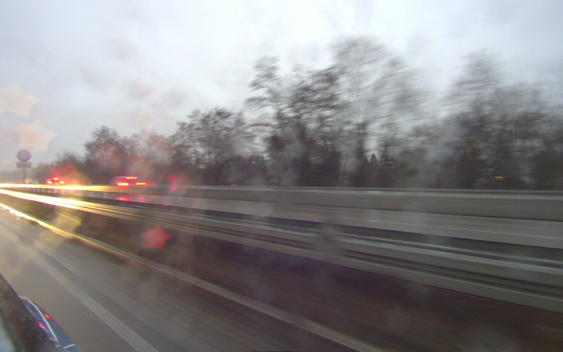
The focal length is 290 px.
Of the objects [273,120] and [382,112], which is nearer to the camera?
[382,112]

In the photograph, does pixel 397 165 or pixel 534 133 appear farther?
pixel 397 165

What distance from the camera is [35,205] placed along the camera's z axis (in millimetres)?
16844

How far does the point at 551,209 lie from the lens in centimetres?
230

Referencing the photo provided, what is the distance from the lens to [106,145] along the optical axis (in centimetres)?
5315

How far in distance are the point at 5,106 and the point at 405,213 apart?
25.0m

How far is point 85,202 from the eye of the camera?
10.6 m

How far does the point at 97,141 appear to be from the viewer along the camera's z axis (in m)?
60.6

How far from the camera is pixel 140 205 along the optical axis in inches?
325

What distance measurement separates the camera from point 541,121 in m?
14.4

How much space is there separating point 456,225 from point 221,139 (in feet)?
100.0

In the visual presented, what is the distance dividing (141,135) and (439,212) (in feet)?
159

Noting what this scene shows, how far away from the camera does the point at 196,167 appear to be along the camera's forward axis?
36.2 metres

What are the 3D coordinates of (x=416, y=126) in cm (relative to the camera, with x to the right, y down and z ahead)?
(1061, -357, 2223)

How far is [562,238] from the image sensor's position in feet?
7.44

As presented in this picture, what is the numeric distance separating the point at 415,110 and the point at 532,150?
6056mm

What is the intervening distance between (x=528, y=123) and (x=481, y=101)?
12.7 ft

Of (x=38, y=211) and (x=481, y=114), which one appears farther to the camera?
(x=481, y=114)

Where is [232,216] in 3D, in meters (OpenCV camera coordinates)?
(-1.61, 1.45, 10.59)

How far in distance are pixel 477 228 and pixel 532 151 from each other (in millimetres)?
16538

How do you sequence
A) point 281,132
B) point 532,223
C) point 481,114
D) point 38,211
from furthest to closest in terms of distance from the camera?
point 281,132 > point 481,114 > point 38,211 > point 532,223

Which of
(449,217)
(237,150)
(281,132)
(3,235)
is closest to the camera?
(449,217)

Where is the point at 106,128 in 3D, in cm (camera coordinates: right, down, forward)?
(-3597, -955, 6173)
